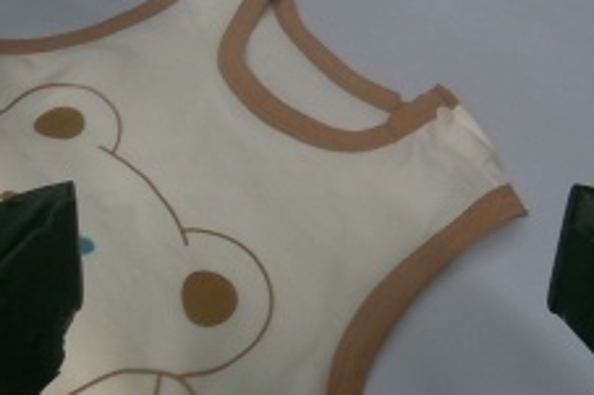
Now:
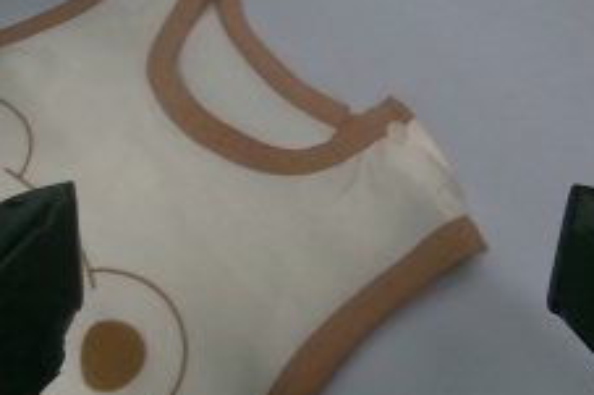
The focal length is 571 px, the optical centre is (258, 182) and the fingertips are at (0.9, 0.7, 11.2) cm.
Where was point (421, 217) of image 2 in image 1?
[470, 185]
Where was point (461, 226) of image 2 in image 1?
[505, 193]
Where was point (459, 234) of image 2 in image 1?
[503, 200]
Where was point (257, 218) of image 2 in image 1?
[326, 187]
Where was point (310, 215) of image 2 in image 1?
[371, 185]
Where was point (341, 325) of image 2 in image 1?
[405, 275]
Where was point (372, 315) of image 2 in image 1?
[431, 267]
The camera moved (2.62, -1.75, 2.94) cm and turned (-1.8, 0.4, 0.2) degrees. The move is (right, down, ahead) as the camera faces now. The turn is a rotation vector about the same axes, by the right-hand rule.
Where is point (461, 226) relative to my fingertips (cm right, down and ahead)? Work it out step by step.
Same point in image 1: (505, 193)
Lens distortion: small
Without the rotation = (505, 193) rotated by (1.8, -0.4, -0.2) degrees = (500, 174)
Disparity in y = 174 - 226 = -52 px
Pixels from centre = 174 - 182 = -8 px
Depth = (focal length * move down - pixels from centre * move ahead) / disparity = (571 * (-1.75) - (-8) * 2.94) / (-52) = (-999.25 - (-23.52)) / (-52) = -975.73 / (-52) = 18.8 cm
Right of the camera = (x - centre x) * depth / focal length = (461 - 258) * 18.8 / 571 = 6.7 cm
Down from the camera = (y - centre y) * depth / focal length = (226 - 182) * 18.8 / 571 = 1.4 cm
Offset = (right, down, depth) - fingertips = (6.7, 1.4, 18.8) - (0.9, 0.7, 11.2) = (5.8, 0.7, 7.6) cm
Between the fingers? no
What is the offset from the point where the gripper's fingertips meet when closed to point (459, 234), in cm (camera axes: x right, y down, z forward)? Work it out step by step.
Same point in image 1: (503, 200)
Lens distortion: small
Without the rotation = (503, 200) rotated by (1.8, -0.4, -0.2) degrees = (498, 181)
Disparity in y = 181 - 234 = -53 px
Pixels from centre = 181 - 182 = -1 px
Depth = (focal length * move down - pixels from centre * move ahead) / disparity = (571 * (-1.75) - (-1) * 2.94) / (-53) = (-999.25 - (-2.94)) / (-53) = -996.31 / (-53) = 18.8 cm
Right of the camera = (x - centre x) * depth / focal length = (459 - 258) * 18.8 / 571 = 6.6 cm
Down from the camera = (y - centre y) * depth / focal length = (234 - 182) * 18.8 / 571 = 1.7 cm
Offset = (right, down, depth) - fingertips = (6.6, 1.7, 18.8) - (0.9, 0.7, 11.2) = (5.7, 1.0, 7.6) cm
Between the fingers? no
